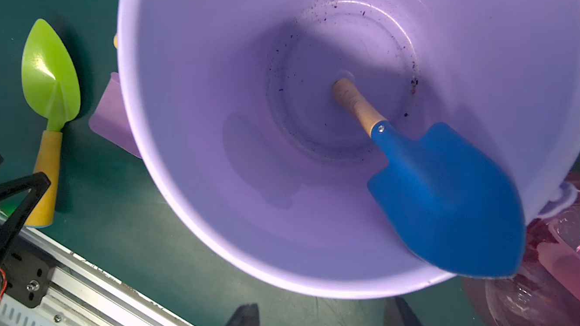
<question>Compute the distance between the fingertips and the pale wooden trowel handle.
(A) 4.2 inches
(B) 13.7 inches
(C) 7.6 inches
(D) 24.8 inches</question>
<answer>C</answer>
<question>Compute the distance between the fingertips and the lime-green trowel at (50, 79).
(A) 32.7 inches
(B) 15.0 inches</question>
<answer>B</answer>
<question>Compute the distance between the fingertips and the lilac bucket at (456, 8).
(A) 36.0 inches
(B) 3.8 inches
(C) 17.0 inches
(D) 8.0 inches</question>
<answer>D</answer>
